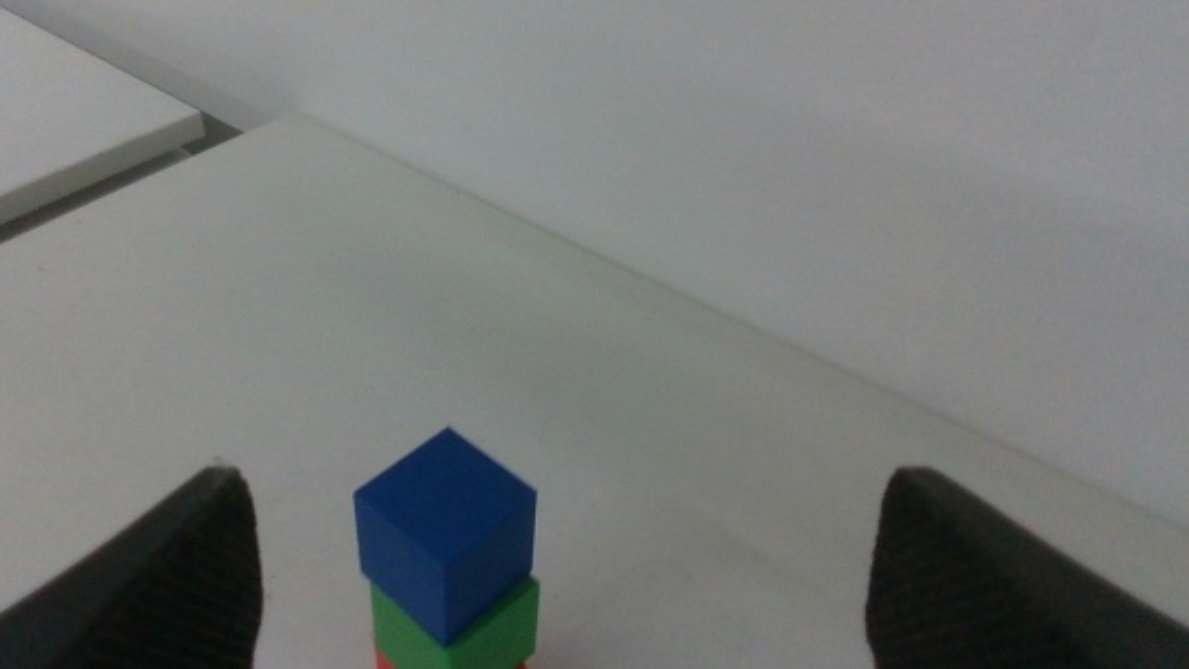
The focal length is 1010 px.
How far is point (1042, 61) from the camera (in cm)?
48.7
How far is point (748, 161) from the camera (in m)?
0.62
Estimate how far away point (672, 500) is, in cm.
56.5
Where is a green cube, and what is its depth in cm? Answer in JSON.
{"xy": [476, 645], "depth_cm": 39.5}
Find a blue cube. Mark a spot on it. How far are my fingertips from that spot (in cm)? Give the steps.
Where the fingertips would meet: at (570, 543), depth ≈ 11.9 cm
Blue cube: at (447, 507), depth ≈ 36.8 cm
Forward = object depth − fingertip depth = 36.8 − 11.9 = 24.9 cm
Right of the fingertips ≈ -3.1 cm
Down from the fingertips ≈ 5.3 cm
Straight-line distance = √(forward² + right² + down²) = √(24.9² + (-3.1)² + 5.3²) = 25.6 cm
